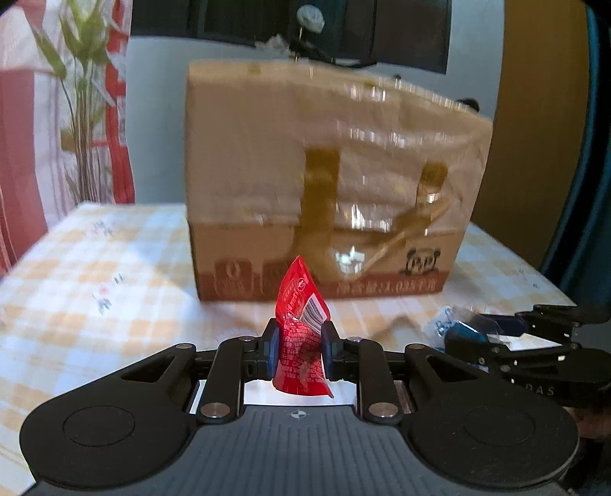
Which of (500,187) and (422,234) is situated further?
(500,187)

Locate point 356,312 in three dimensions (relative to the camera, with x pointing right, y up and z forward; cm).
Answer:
(6.1, -5.8, 29.0)

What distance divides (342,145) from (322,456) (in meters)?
0.214

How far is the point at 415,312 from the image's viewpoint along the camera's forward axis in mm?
296

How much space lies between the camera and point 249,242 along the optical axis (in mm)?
249

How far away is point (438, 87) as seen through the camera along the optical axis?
1.105m

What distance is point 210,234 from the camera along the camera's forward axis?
23.9 cm

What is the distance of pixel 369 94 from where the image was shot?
0.194 metres

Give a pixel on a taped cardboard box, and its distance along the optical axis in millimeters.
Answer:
(328, 183), 230 millimeters

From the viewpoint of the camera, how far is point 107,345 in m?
0.208

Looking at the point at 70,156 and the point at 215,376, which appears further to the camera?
the point at 70,156

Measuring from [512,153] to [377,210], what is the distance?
701mm

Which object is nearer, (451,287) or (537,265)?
(451,287)

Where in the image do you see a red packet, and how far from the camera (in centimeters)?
[302,343], 14.1 centimeters

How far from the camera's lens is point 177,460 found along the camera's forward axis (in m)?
0.041

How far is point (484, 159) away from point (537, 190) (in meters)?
0.591

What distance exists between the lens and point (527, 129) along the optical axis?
1.775 ft

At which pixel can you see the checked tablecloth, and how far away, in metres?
(115, 275), 0.296 metres

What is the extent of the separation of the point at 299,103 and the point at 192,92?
3.19 inches

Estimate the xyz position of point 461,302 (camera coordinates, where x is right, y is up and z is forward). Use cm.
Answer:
(20.4, -5.7, 31.5)
